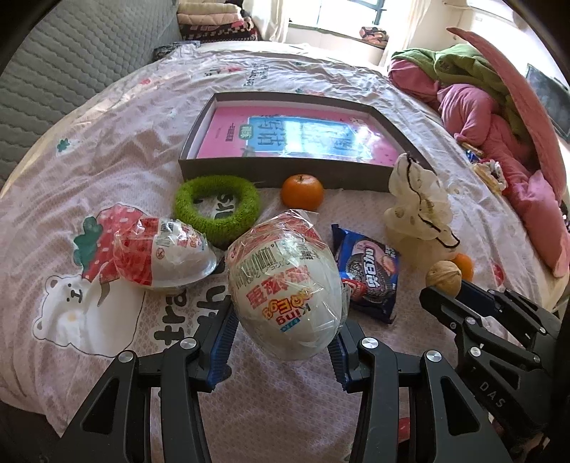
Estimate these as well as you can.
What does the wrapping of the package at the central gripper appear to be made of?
Clear, printed plastic film
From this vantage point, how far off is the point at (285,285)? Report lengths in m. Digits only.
0.080
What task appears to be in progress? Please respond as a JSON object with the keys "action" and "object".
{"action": "grasping or holding", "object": "package in clear printed wrapping"}
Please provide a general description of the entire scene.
The photo shows a bed or similar surface covered with a printed cloth, on which a dark-framed tray with a pink interior, several wrapped items, orange round objects and a fuzzy green ring are placed. Black robotic grippers reach in from the lower part of the view, and one wrapped package is positioned at the central gripper. Pink and green bedding and a bright window are visible in the background.
